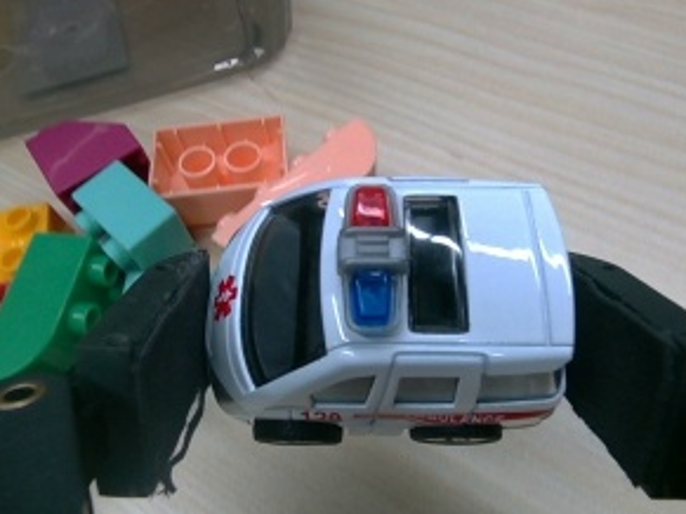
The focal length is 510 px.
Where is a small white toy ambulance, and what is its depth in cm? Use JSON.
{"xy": [392, 307], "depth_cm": 7.4}
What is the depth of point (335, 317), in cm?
7.6
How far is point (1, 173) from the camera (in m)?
0.209
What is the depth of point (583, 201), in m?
0.189
